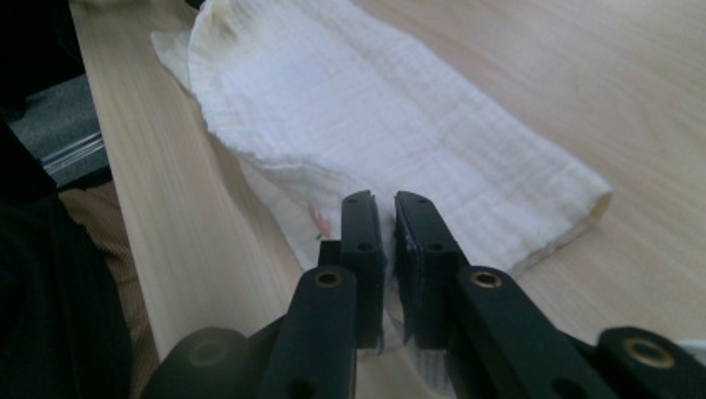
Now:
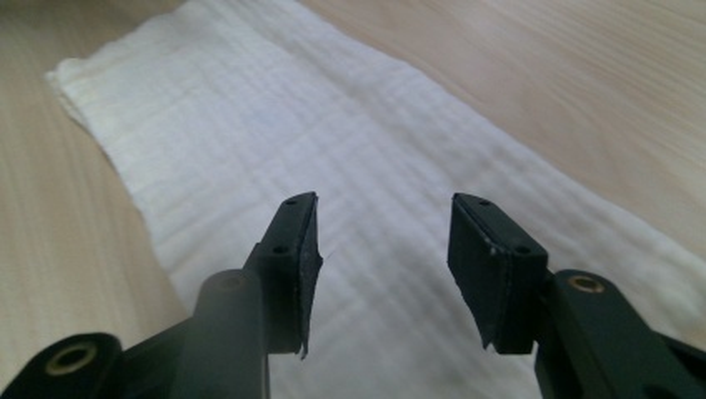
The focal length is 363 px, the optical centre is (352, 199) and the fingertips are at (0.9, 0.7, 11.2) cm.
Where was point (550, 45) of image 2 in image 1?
[600, 41]
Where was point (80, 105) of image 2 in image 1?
[176, 74]
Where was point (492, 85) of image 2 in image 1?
[540, 68]
